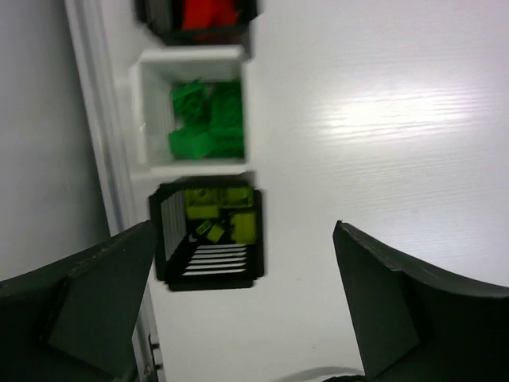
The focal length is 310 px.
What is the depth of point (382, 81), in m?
0.316
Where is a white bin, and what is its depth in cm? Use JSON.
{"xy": [160, 68], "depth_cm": 23.4}
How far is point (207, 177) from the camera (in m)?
0.233
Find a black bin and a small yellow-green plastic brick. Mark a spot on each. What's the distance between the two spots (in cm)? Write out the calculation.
Black bin: at (207, 218), depth ≈ 32.9 cm
Small yellow-green plastic brick: at (216, 232), depth ≈ 32.7 cm
Offset in the image plane ≈ 1.8 cm
Depth offset = 32.9 - 32.7 = 0.2 cm
Distance = √(offset in the image plane² + depth offset²) = √(1.8² + 0.2²) = 1.8 cm
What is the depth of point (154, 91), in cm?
24.3
